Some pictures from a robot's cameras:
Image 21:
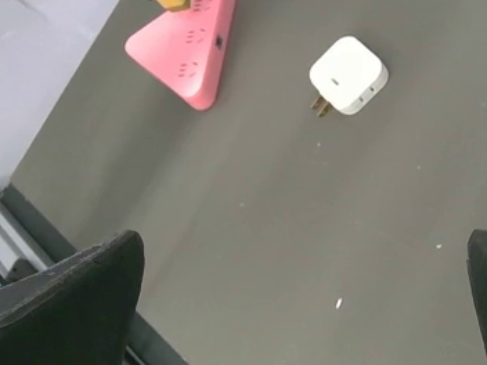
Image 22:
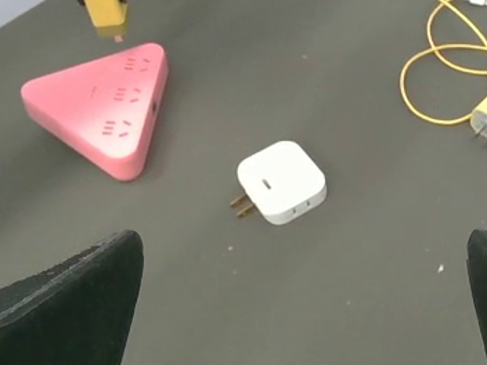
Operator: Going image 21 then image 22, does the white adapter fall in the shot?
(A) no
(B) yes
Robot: B
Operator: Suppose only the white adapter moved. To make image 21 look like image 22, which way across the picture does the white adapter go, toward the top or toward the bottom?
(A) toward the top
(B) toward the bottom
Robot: B
